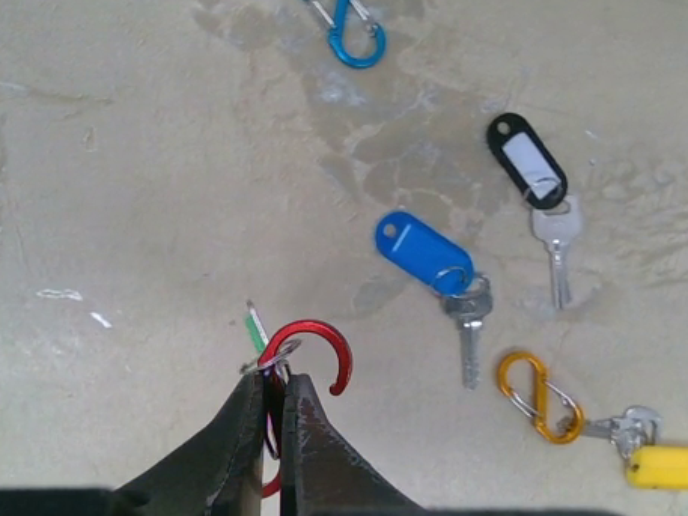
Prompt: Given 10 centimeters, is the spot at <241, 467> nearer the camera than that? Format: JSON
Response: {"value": true}

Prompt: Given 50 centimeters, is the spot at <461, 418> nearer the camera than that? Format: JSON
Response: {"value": true}

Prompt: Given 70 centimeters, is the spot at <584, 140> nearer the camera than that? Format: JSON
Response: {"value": true}

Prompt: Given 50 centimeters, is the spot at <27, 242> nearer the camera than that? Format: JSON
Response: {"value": true}

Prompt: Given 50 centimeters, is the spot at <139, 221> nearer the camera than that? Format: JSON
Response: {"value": true}

